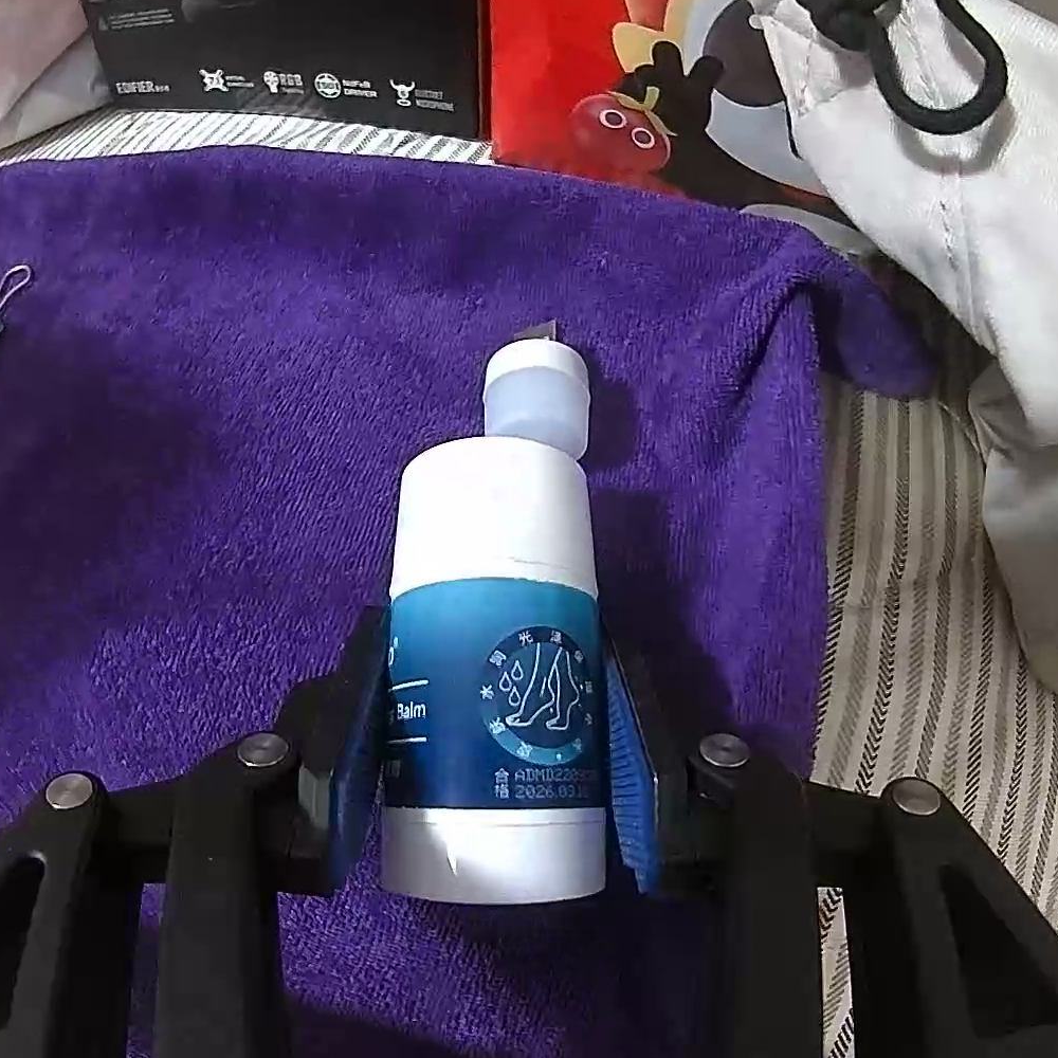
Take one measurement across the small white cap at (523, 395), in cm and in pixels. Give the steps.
True size: about 2.3 cm
Opposite edges: (483, 393), (589, 400)
Size in the image = sqrt((589 - 483)^2 + (400 - 393)^2) = 106 px
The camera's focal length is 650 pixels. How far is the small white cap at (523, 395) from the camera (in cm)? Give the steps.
Distance = focal length * true size / size in the image = 650 * 2.3 / 106 = 14.1 cm
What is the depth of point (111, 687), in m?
0.12
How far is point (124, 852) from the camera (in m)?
0.06
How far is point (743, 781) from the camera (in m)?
0.07
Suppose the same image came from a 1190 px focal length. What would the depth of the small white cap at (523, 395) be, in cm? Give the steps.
Distance = focal length * true size / size in the image = 1190 * 2.3 / 106 = 25.8 cm
